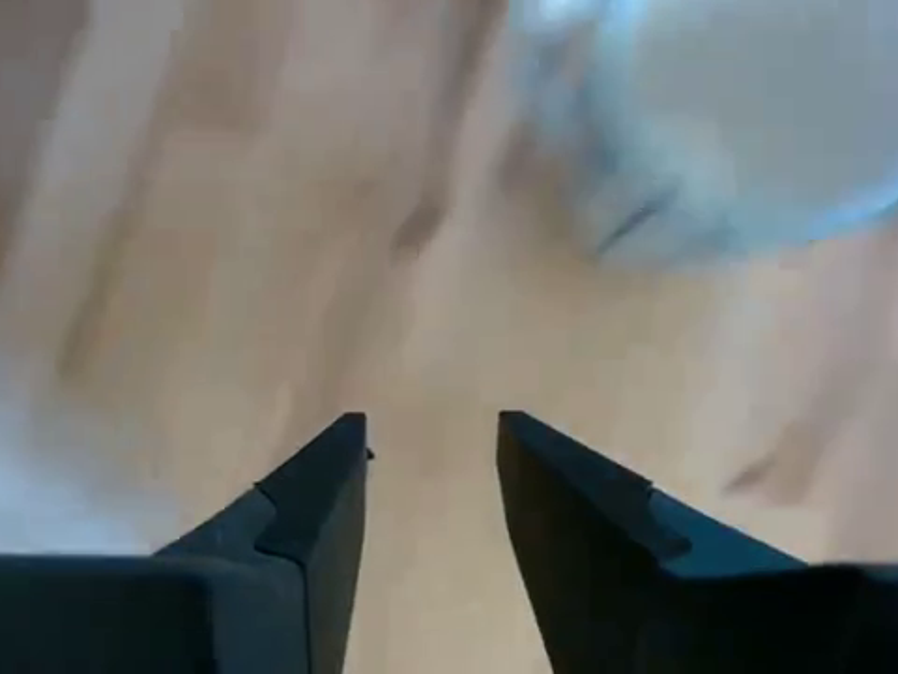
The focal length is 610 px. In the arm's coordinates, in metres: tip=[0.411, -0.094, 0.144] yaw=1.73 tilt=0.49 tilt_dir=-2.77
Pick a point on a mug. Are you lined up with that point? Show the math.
Mug: pixel (734, 113)
Spot straight below the gripper: (430, 434)
Gap right in the picture: about 0.126 m
Gap up in the picture: about 0.129 m
Picture right, in the arm's axes = (cos(yaw), sin(yaw)) = (cos(1.73), sin(1.73)) = (-0.159, 0.987)
Picture up, in the arm's axes = (-sin(yaw), cos(yaw)) = (-0.987, -0.159)
Move = gap right * picture right + gap up * picture up = 0.126 * (-0.159, 0.987) + 0.129 * (-0.987, -0.159) = (-0.147, 0.104) m
Goal = tip + move = (0.411, -0.094) + (-0.147, 0.104) = (0.264, 0.010) m
Length of the move = sqrt((-0.147)^2 + 0.104^2) = 0.180 m
Lined up (within 0.02 m)? 0.180 >= 0.02, so no
